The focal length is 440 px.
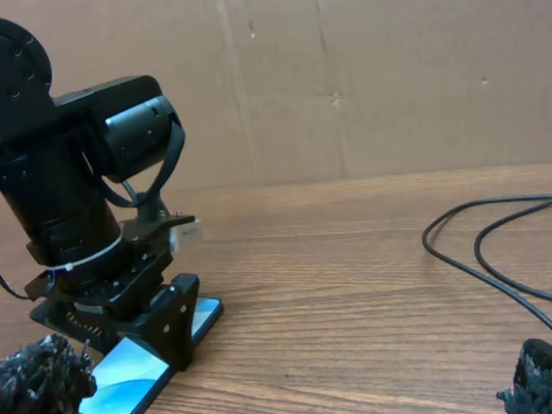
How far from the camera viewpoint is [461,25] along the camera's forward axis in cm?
50.9

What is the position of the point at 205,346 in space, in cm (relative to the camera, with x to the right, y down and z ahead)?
(-6.1, 12.1, 39.3)

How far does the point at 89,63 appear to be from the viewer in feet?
2.34

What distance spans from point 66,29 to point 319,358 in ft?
2.11

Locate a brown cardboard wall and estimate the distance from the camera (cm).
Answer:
(417, 64), 54.7 cm

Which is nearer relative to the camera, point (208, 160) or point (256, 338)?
point (256, 338)

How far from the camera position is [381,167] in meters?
0.62

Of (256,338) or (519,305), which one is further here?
(256,338)

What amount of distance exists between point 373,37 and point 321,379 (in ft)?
1.37

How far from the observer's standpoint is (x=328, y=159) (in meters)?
0.65

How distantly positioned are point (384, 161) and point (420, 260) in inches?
8.93

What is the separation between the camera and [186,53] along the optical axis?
65.0cm

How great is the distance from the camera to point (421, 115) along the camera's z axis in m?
0.57

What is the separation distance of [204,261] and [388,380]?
0.28 metres

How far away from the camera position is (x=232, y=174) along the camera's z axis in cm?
71.6

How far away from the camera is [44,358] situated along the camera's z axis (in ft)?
0.28

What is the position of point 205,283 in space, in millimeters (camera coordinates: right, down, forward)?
(-74, 82, 481)

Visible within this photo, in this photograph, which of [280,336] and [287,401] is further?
[280,336]
